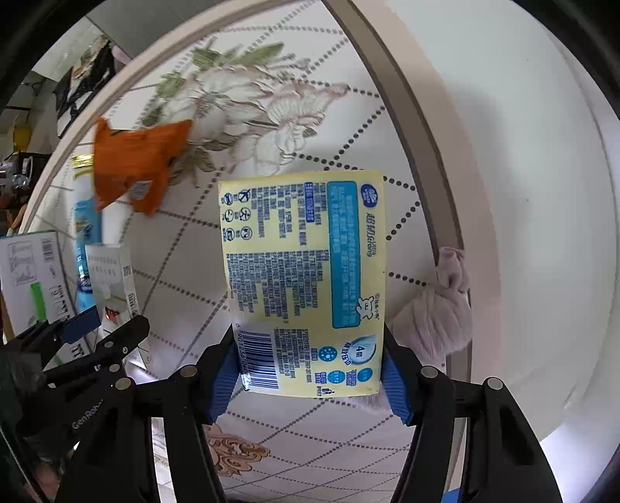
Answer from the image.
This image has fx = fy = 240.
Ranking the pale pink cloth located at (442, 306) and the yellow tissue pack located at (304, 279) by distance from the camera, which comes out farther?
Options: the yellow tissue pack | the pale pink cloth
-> the pale pink cloth
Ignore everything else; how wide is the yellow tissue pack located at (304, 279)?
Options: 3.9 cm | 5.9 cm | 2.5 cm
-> 5.9 cm
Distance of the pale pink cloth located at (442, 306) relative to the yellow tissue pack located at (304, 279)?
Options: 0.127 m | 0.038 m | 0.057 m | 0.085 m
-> 0.085 m
